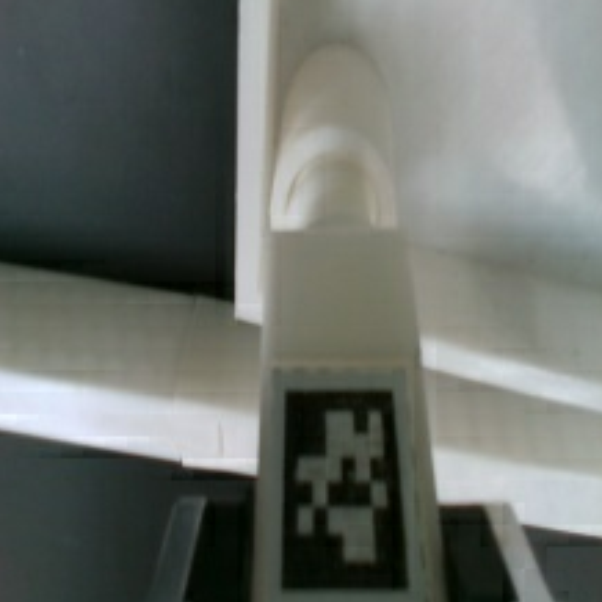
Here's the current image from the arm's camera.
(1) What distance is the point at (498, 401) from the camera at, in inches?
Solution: Its depth is about 5.8 in.
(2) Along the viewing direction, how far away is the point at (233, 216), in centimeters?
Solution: It's 15.2 cm away.
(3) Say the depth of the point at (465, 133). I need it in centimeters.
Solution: That's 12.8 cm.
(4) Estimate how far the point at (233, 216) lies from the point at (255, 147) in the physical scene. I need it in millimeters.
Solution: ~45 mm
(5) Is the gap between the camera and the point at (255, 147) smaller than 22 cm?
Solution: Yes
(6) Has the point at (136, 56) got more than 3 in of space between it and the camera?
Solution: Yes
